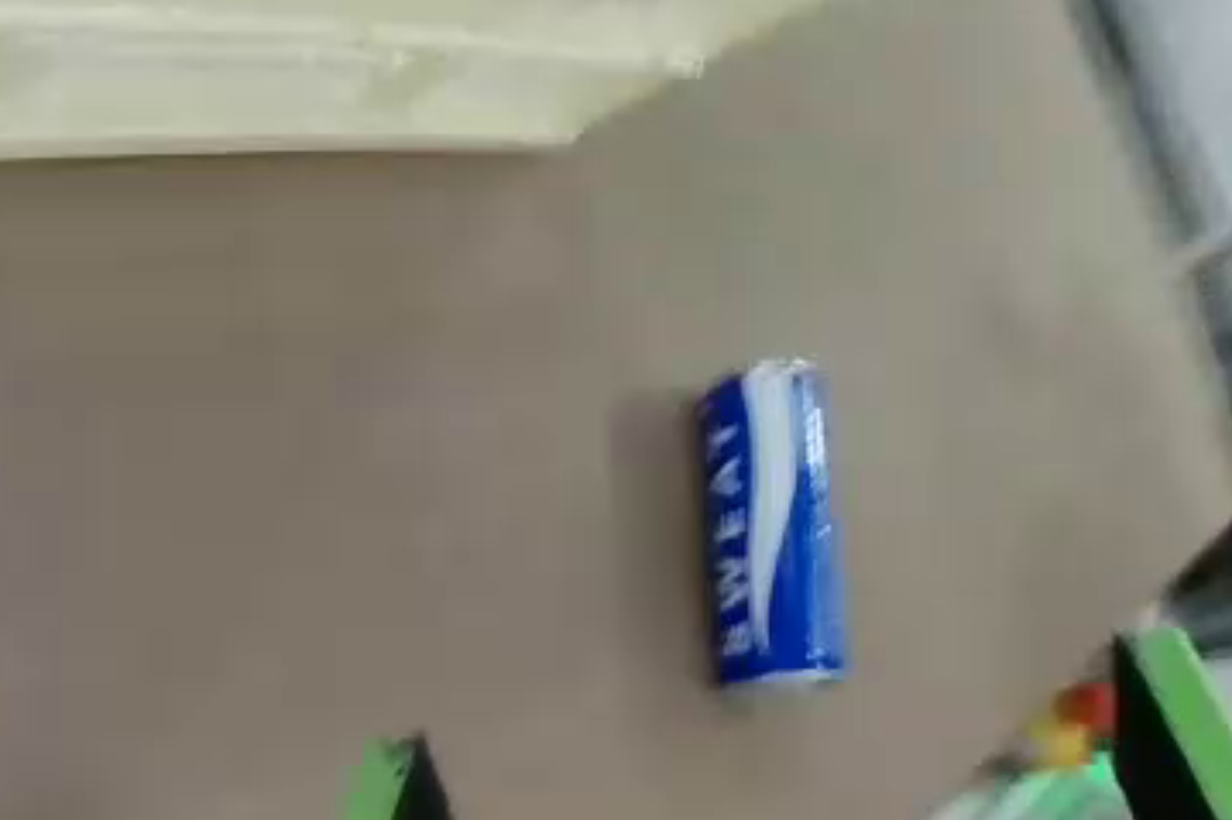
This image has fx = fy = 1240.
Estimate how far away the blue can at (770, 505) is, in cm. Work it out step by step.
True size ≈ 12.8 cm
Edges: (763, 361), (780, 680)
Size in pixels = √((780 - 763)² + (680 - 361)²) = 319 px
Depth = focal length × true size / size in pixels = 1240 × 12.8 / 319 = 49.8 cm
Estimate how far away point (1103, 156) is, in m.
1.024
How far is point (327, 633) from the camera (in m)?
0.366
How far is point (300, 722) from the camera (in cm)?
34.9
